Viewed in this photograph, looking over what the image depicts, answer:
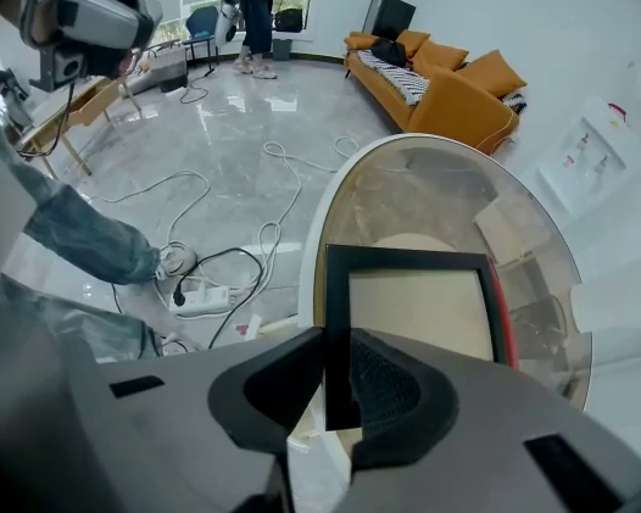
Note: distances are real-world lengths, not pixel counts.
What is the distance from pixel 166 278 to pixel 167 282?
15mm

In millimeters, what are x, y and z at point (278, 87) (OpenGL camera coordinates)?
(-395, 1434, -1207)

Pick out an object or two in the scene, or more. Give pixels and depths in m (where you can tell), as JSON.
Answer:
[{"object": "orange sofa", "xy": [445, 85], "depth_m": 0.475}, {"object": "power strip", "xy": [195, 295], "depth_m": 0.497}, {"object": "round glass table", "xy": [433, 183]}]

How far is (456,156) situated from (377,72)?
1.16m

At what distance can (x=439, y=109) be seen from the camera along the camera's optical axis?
1.907 feet

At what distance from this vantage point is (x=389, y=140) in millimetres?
222

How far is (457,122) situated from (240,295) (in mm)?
1195

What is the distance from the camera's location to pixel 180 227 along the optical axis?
606 millimetres

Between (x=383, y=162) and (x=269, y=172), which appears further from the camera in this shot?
(x=269, y=172)

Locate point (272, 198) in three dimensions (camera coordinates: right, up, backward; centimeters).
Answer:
(-19.3, 22.9, -70.3)

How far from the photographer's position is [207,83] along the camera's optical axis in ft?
3.87

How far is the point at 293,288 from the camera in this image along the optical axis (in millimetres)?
578

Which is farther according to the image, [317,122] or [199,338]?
[317,122]

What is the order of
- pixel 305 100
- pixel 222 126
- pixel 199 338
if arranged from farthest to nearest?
pixel 305 100 > pixel 222 126 > pixel 199 338

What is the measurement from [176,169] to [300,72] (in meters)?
1.81

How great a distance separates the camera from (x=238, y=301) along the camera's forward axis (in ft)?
1.77

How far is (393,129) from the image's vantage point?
1093 mm

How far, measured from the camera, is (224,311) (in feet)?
1.72
